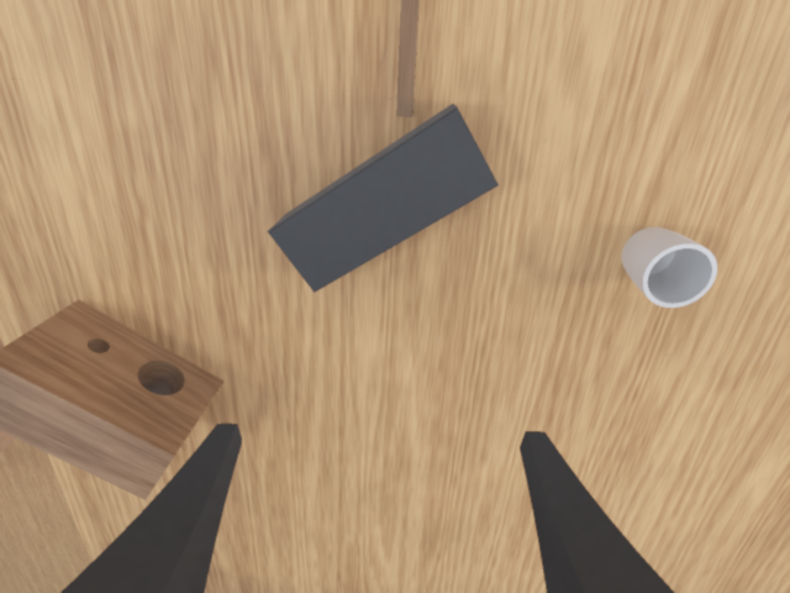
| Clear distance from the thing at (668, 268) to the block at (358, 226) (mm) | 87 |
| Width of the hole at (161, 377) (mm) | 29 |
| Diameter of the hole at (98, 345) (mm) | 12 |
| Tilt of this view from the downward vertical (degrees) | 26 |
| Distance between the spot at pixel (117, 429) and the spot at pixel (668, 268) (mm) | 324 |
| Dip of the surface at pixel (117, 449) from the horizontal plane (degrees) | 0 |
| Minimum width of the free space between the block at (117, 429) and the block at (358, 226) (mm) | 119 |
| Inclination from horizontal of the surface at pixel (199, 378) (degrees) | 90 |
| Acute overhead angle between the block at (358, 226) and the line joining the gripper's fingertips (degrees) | 35 |
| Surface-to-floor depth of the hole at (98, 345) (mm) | 7 |
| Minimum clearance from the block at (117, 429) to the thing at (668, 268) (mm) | 271 |
